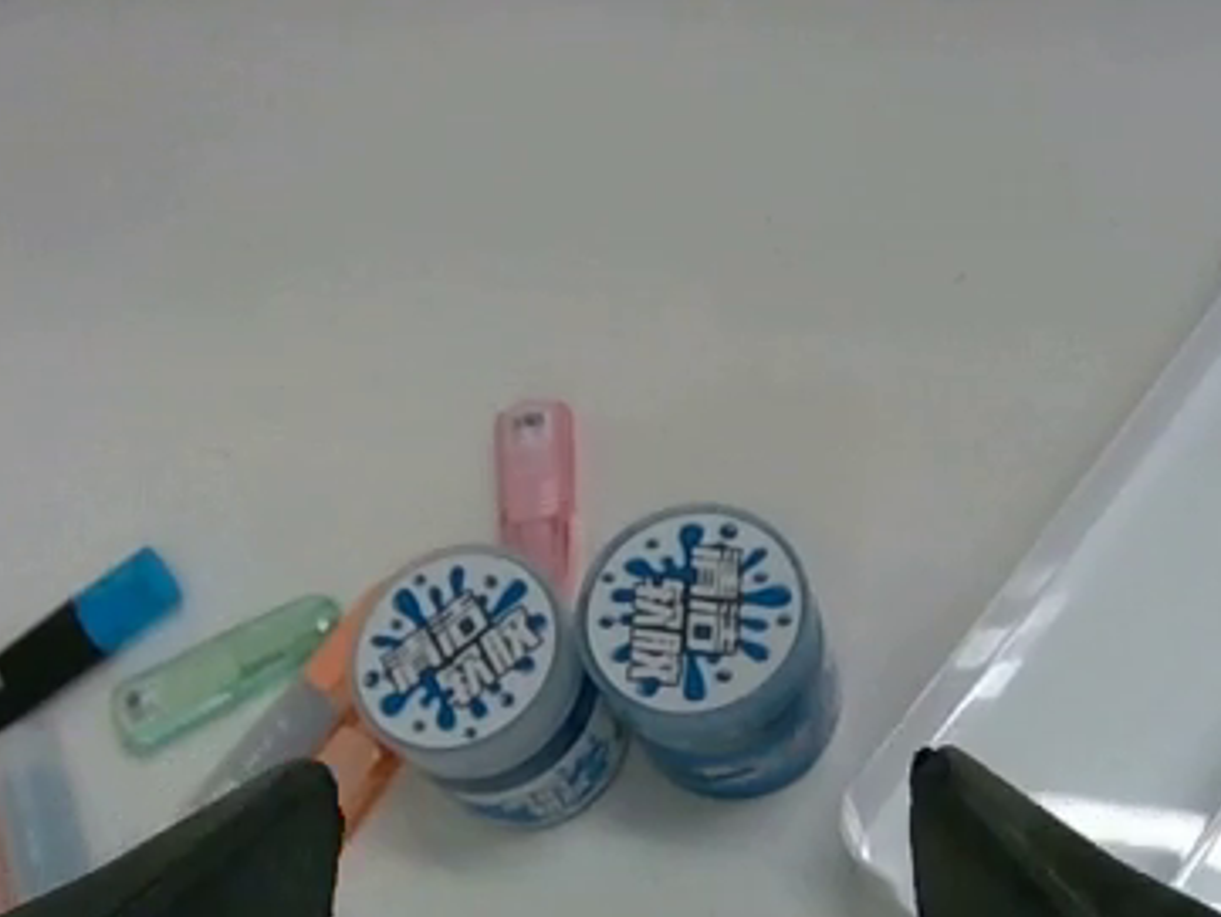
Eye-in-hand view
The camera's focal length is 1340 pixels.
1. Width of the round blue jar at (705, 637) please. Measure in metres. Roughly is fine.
0.06 m
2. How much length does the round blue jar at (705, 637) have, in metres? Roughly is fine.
0.09 m
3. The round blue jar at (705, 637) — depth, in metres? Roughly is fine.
0.35 m
